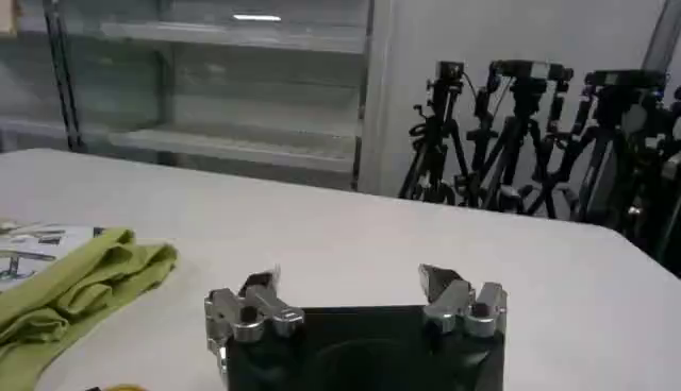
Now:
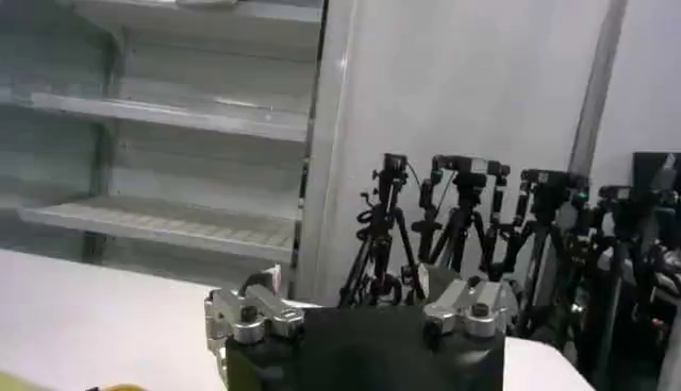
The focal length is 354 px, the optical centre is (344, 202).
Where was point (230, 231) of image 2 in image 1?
[291, 147]
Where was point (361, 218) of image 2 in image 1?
[414, 131]
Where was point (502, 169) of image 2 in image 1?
[565, 73]
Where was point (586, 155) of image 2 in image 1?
[666, 48]
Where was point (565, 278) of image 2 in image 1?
[625, 183]
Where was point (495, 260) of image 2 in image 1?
[549, 170]
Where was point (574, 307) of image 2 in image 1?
[631, 209]
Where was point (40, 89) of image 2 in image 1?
[107, 19]
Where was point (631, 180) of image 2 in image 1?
out of view
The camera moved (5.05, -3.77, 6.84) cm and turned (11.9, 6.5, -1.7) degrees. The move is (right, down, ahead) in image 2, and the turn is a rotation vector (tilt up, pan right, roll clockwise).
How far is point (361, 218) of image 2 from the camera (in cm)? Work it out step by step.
Same point in image 1: (414, 131)
Lens distortion: small
Without the rotation = (414, 131) rotated by (-11.9, -6.5, 1.7) degrees = (373, 207)
Parallax in x = 373 − 361 = 12 px
Pixels from centre = 373 − 344 = 29 px
Depth = (focal length × move right − pixels from centre × move ahead) ÷ parallax = (354 × 5.05 − 29 × 6.84) ÷ 12 = (1787.7 − 198.36) ÷ 12 = 1589.34 ÷ 12 = 132.4 cm
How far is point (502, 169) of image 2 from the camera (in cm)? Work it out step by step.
Same point in image 1: (565, 73)
Lens distortion: small
Without the rotation = (565, 73) rotated by (-11.9, -6.5, 1.7) degrees = (506, 162)
Parallax in y = 162 − 169 = -7 px, too small to triangulate
Depth ≈ 119.2 cm
